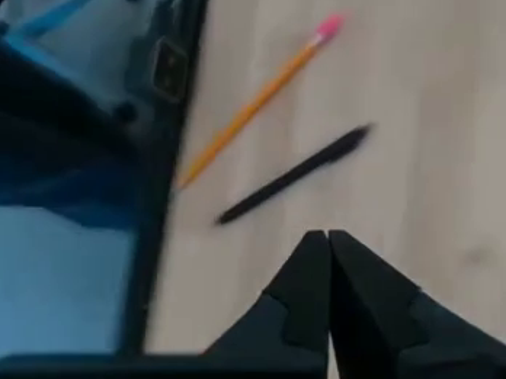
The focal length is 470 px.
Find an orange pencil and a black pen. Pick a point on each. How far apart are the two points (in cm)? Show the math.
Orange pencil: pixel (327, 29), depth ≈ 39.3 cm
Black pen: pixel (346, 144), depth ≈ 37.2 cm
Offset across the image ≈ 9.7 cm
Depth offset = 39.3 - 37.2 = 2.1 cm
Distance = √(offset across the image² + depth offset²) = √(9.7² + 2.1²) = 9.9 cm
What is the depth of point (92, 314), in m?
1.27
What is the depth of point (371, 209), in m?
0.36
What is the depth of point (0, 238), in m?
1.37
